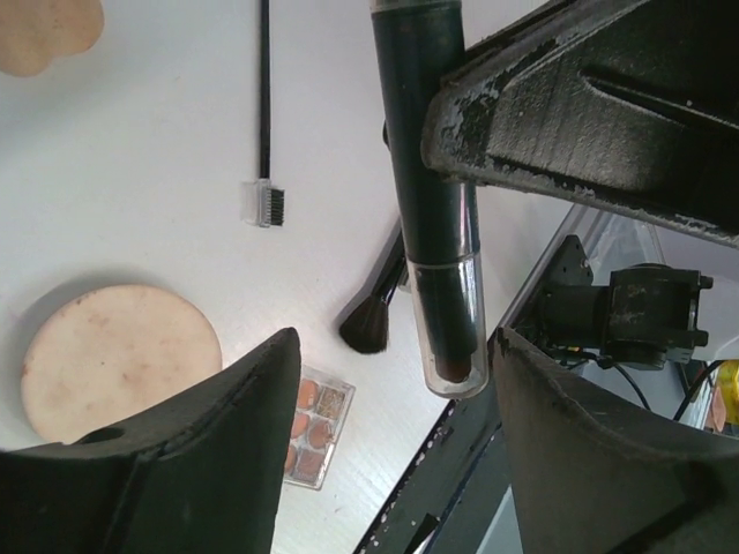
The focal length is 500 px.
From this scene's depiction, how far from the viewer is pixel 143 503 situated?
0.059 metres

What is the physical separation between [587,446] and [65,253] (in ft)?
0.818

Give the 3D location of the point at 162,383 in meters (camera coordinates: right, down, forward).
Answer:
(-0.106, 0.055, 0.260)

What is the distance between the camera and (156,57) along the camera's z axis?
0.889 feet

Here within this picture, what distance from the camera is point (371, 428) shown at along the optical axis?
36.3cm

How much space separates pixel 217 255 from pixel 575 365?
395mm

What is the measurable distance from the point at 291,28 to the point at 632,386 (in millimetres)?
522

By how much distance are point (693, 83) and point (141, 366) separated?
25.3cm

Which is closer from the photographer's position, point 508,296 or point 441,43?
point 441,43

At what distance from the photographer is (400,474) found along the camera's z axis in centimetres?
38.0

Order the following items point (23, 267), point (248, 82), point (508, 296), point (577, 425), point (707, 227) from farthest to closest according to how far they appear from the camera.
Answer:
1. point (508, 296)
2. point (248, 82)
3. point (23, 267)
4. point (707, 227)
5. point (577, 425)

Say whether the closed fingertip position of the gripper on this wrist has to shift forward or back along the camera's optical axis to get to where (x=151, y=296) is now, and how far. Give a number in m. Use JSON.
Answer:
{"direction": "forward", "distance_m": 0.108}

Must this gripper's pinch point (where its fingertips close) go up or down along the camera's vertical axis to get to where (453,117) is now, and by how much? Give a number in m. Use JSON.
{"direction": "up", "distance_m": 0.047}

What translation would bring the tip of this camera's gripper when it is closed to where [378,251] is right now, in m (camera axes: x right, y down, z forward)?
(-0.001, -0.038, 0.221)

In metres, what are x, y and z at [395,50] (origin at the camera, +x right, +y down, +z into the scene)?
(0.005, -0.041, 0.089)

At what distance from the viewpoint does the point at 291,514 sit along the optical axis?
0.319m

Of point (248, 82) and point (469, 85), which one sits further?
point (248, 82)

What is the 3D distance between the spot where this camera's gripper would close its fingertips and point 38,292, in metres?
0.183

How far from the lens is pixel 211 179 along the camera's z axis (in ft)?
0.949

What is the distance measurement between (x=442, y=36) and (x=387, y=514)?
1.174ft

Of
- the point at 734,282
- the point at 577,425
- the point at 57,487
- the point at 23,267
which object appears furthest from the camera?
the point at 734,282

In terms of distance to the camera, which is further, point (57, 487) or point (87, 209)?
point (87, 209)

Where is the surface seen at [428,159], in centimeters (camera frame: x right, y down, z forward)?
(1.1, -2.2, 9.3)

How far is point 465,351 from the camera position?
116 millimetres

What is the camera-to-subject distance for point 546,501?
0.295 ft

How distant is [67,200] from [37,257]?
3.0cm

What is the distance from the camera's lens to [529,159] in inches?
3.87
